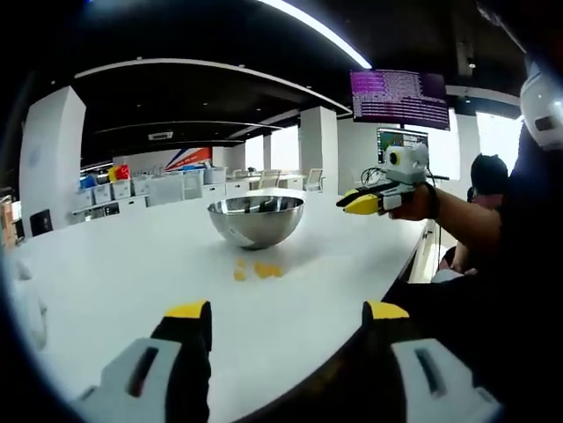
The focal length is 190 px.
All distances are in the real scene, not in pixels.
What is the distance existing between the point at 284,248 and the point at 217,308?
19.9cm

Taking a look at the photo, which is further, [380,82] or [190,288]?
[380,82]

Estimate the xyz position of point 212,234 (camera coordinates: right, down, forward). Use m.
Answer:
(-0.200, 0.052, 0.461)

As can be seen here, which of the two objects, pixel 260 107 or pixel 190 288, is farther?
pixel 260 107

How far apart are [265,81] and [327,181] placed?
289.3 cm

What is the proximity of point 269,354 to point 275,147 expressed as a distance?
5.973 m

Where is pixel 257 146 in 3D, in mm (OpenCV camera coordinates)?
(-1027, -2258, 5822)

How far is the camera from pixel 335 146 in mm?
4729

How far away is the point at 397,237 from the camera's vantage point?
0.401 metres

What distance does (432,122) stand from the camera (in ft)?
2.342

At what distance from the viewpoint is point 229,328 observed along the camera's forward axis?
16.7 centimetres

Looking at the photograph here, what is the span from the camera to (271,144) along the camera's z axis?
5.683 m

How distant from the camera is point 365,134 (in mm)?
4413

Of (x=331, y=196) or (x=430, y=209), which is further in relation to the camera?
(x=331, y=196)

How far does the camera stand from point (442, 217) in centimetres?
28.3

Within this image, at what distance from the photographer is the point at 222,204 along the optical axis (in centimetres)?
40.5

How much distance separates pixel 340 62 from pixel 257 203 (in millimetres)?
3368

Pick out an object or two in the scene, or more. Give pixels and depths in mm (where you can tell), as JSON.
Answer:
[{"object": "stainless steel bowl", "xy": [256, 218], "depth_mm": 294}, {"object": "white table", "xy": [123, 264]}]
